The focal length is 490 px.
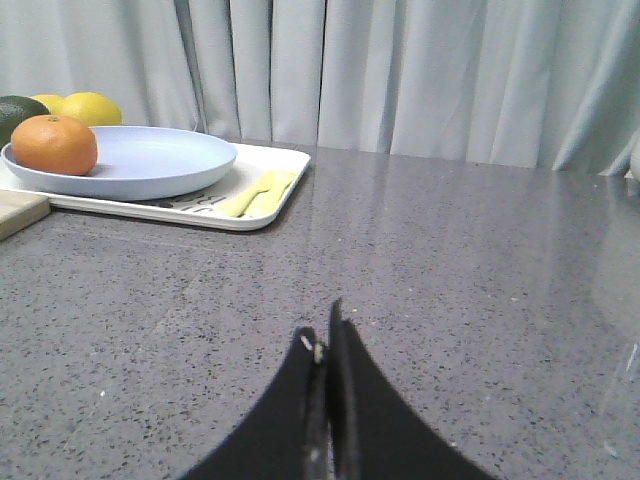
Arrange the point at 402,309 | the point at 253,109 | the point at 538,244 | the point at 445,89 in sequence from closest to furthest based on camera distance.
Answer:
the point at 402,309 < the point at 538,244 < the point at 445,89 < the point at 253,109

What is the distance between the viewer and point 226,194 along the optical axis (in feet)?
1.637

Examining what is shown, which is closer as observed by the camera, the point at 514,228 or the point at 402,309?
the point at 402,309

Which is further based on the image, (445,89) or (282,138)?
(282,138)

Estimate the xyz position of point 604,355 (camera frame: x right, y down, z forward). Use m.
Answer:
(0.170, 0.075, 0.294)

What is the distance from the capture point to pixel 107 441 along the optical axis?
8.21 inches

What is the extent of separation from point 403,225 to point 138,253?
0.779 ft

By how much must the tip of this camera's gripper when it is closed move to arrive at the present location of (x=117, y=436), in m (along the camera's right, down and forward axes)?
(-0.088, 0.056, 0.095)

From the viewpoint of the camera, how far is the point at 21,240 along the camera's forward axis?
14.89 inches

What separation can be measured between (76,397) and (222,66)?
0.597m

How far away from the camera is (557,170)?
0.715m

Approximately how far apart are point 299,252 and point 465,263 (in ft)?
0.441

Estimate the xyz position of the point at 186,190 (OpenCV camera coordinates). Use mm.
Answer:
(-121, -35, 458)

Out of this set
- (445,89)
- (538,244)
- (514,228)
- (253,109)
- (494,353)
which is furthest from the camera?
(253,109)

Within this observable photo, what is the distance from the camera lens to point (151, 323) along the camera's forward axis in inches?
11.36

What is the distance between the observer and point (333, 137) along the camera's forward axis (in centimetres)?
75.7

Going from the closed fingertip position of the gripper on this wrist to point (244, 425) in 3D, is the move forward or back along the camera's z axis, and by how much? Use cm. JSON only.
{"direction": "back", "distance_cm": 4.2}

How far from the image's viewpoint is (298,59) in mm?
717

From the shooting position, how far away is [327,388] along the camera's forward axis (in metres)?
0.092

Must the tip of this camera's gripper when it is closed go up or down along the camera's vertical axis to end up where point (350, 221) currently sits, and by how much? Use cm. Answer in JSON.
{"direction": "up", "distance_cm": 3.8}

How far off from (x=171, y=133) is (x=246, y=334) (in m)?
0.402

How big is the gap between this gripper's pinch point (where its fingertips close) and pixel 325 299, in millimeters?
212

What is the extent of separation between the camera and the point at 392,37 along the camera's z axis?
68.7 cm

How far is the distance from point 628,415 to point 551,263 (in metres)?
0.181

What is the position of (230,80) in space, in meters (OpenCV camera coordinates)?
(-0.131, -0.224, 0.748)

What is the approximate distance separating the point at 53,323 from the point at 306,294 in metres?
0.151
